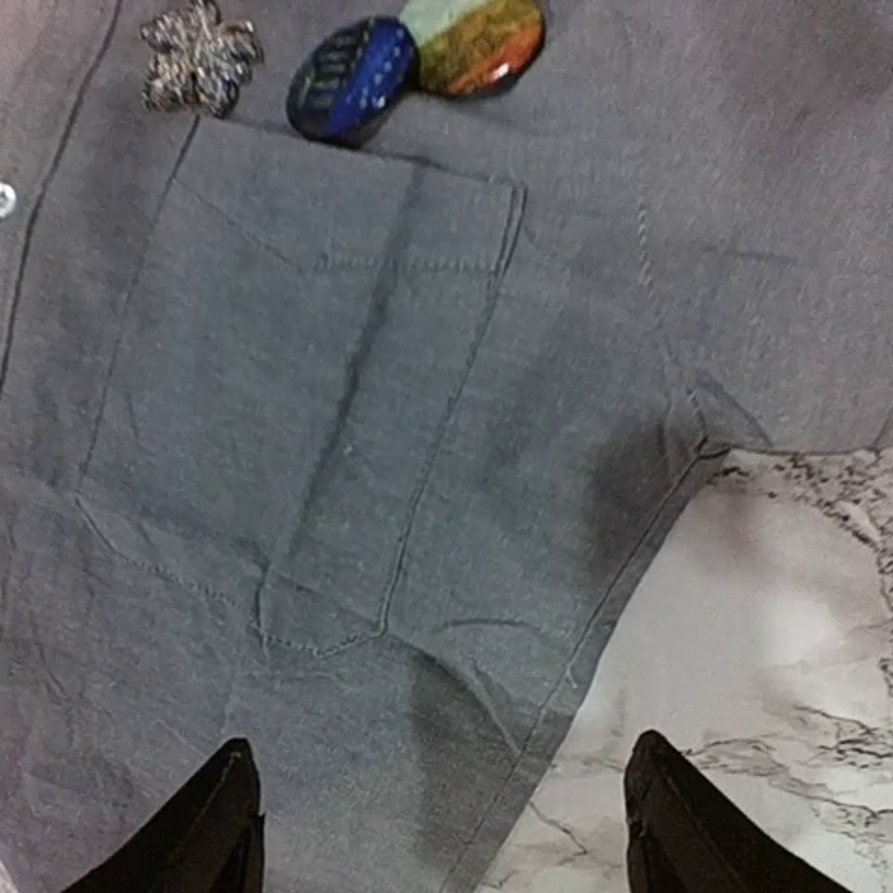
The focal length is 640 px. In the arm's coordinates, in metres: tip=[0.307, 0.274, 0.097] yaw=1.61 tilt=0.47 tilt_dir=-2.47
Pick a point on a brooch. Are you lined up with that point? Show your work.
Brooch: at (203, 53)
Where the gripper would land: (518, 628)
Offset right in the image: about -0.093 m
Offset up in the image: about 0.175 m
Image right, in the arm's axes = (cos(yaw), sin(yaw)) = (cos(1.61), sin(1.61)) = (-0.039, 0.999)
Image up, in the arm's axes = (-sin(yaw), cos(yaw)) = (-0.999, -0.039)
Move = offset right * image right + offset up * image up = -0.093 * (-0.039, 0.999) + 0.175 * (-0.999, -0.039) = (-0.171, -0.100) m
Target = tip + move = (0.307, 0.274) + (-0.171, -0.100) = (0.136, 0.174) m
Distance to move = sqrt((-0.171)^2 + (-0.100)^2) = 0.198 m
Lined up (within 0.02 m)? 0.198 >= 0.02, so no
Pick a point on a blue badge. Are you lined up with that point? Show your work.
Blue badge: at (352, 79)
Where the gripper would land: (518, 628)
Offset right in the image: about -0.041 m
Offset up in the image: about 0.152 m
Image right, in the arm's axes = (cos(yaw), sin(yaw)) = (cos(1.61), sin(1.61)) = (-0.039, 0.999)
Image up, in the arm's axes = (-sin(yaw), cos(yaw)) = (-0.999, -0.039)
Move = offset right * image right + offset up * image up = -0.041 * (-0.039, 0.999) + 0.152 * (-0.999, -0.039) = (-0.150, -0.047) m
Target = tip + move = (0.307, 0.274) + (-0.150, -0.047) = (0.157, 0.227) m
Distance to move = sqrt((-0.150)^2 + (-0.047)^2) = 0.157 m
Lined up (within 0.02 m)? 0.157 >= 0.02, so no
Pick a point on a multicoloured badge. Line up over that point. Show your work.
Multicoloured badge: at (473, 41)
Where the gripper would land: (518, 628)
Offset right in the image: about -0.007 m
Offset up in the image: about 0.158 m
Image right, in the arm's axes = (cos(yaw), sin(yaw)) = (cos(1.61), sin(1.61)) = (-0.039, 0.999)
Image up, in the arm's axes = (-sin(yaw), cos(yaw)) = (-0.999, -0.039)
Move = offset right * image right + offset up * image up = -0.007 * (-0.039, 0.999) + 0.158 * (-0.999, -0.039) = (-0.158, -0.013) m
Target = tip + move = (0.307, 0.274) + (-0.158, -0.013) = (0.149, 0.261) m
Distance to move = sqrt((-0.158)^2 + (-0.013)^2) = 0.159 m
Lined up already (within 0.02 m)? 0.159 >= 0.02, so no
